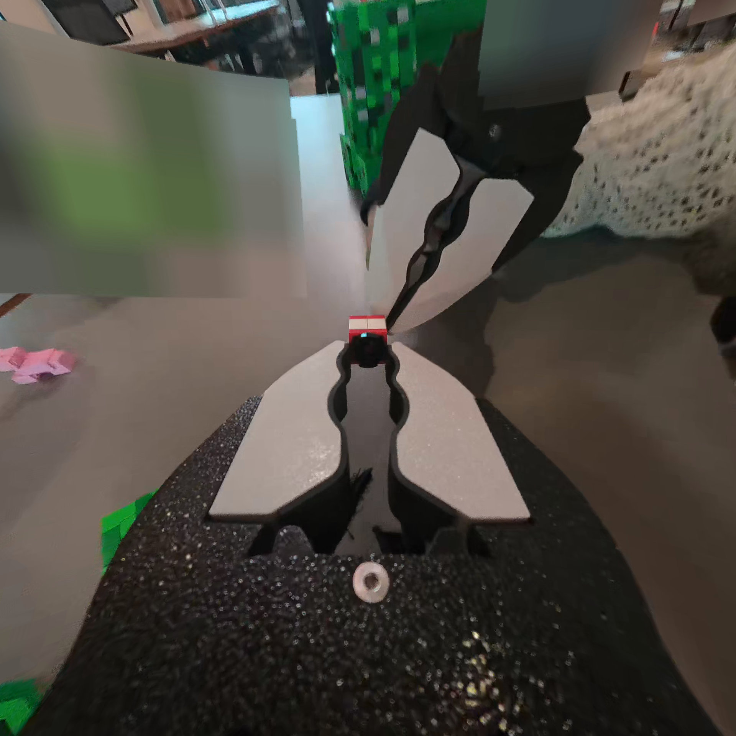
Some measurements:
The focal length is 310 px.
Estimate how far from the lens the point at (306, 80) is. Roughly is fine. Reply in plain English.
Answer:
Somewhere near 361 cm.
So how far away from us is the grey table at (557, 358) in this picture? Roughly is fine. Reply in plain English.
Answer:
I'd estimate 20 cm.
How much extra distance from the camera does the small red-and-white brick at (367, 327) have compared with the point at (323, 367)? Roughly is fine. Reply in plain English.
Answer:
Around 2 cm, I think.
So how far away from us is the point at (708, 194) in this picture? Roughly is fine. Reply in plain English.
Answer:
Maybe 21 cm.
